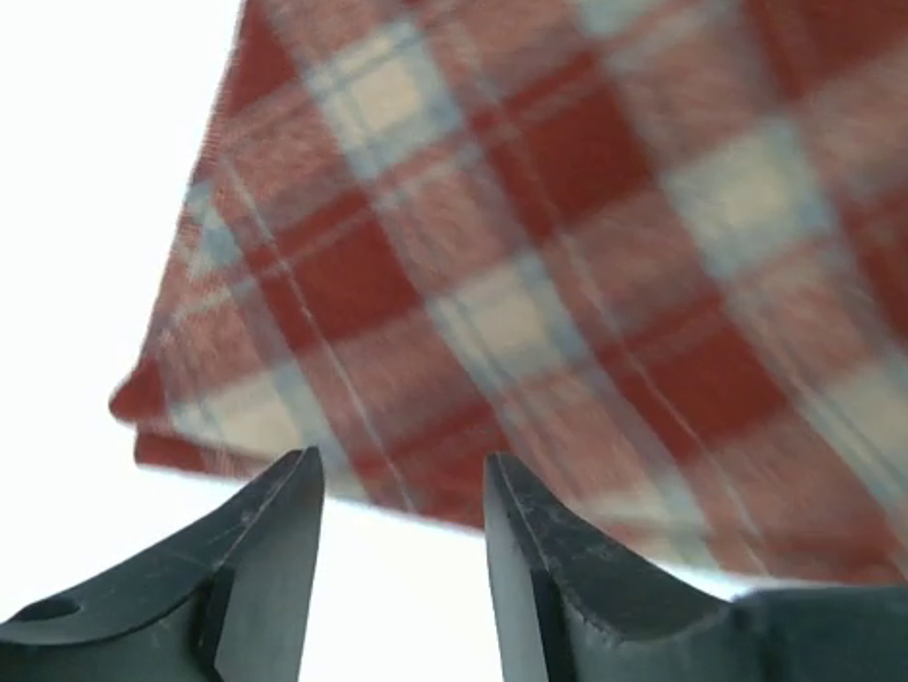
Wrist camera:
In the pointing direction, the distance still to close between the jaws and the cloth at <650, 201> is 14 cm.
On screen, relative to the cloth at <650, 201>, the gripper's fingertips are lower.
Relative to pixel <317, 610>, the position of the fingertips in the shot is higher.
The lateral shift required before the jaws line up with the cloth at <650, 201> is 8 cm right.
